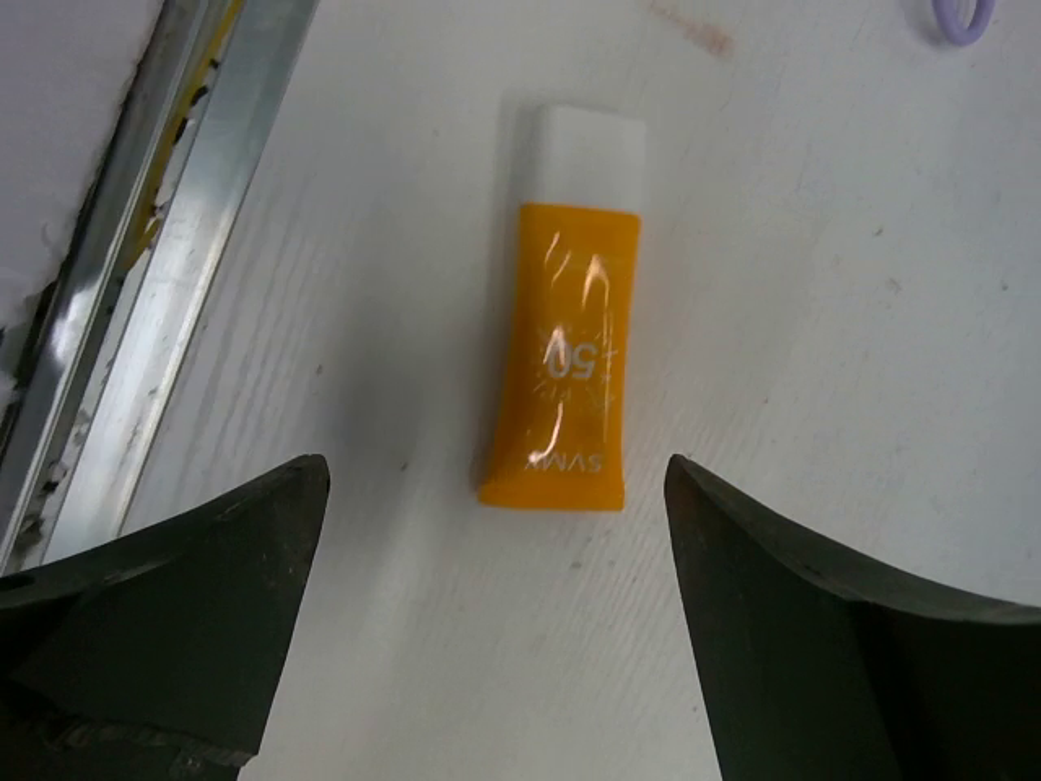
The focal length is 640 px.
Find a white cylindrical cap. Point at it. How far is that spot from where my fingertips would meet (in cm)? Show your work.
Where the fingertips would meet: pixel (493, 471), depth ~ 14.9 cm
White cylindrical cap: pixel (588, 153), depth ~ 17.4 cm
Ahead = object depth - fingertip depth = 17.4 - 14.9 = 2.5 cm
Right of the fingertips ~ 2.5 cm
Down from the fingertips ~ -8.4 cm
Total distance = sqrt(ahead**2 + right**2 + down**2) = sqrt(2.5**2 + 2.5**2 + (-8.4)**2) = 9.1 cm
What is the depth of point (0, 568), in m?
0.182
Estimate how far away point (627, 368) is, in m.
0.204
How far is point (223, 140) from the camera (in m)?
0.176
